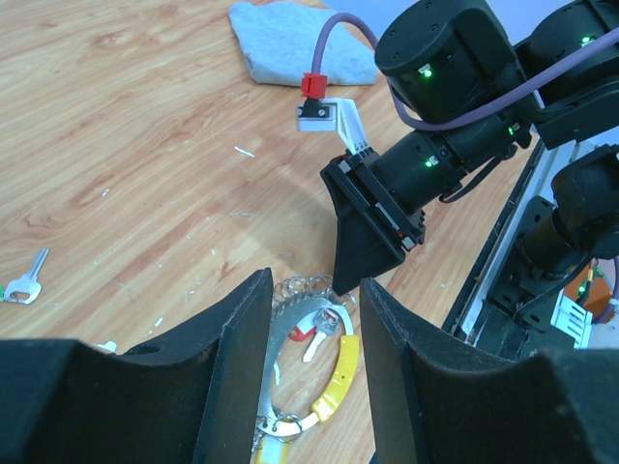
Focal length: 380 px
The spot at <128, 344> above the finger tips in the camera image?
No.
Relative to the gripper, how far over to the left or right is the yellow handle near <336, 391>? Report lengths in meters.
It's 0.018 meters to the right.
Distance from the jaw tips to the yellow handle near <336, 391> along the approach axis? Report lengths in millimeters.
24 millimeters ahead.
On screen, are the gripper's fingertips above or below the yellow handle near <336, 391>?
In the 2D image, the gripper's fingertips are above the yellow handle near <336, 391>.
